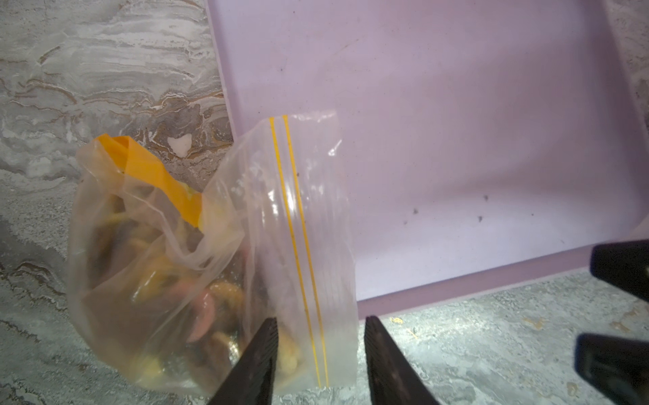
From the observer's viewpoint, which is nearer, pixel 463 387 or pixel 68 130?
pixel 463 387

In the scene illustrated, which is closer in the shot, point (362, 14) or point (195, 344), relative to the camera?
point (195, 344)

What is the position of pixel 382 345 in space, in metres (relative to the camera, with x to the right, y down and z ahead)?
(0.020, 0.046, 0.076)

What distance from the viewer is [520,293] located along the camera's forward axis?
164 millimetres

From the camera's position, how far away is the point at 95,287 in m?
0.121

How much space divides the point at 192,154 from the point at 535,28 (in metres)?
0.275

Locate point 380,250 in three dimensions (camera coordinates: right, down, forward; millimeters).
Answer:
(43, 36, 169)

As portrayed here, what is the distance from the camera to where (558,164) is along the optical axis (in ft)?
0.526

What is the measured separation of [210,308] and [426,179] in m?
0.162

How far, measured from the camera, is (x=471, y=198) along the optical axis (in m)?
0.164

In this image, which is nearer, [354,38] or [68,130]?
[354,38]

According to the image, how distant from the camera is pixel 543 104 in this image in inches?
6.40

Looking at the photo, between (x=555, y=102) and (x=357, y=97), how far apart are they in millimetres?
141

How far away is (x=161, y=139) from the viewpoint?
18.9 centimetres

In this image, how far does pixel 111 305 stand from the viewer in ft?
0.394

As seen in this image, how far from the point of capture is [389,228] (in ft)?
0.553

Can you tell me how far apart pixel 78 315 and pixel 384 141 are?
0.672ft
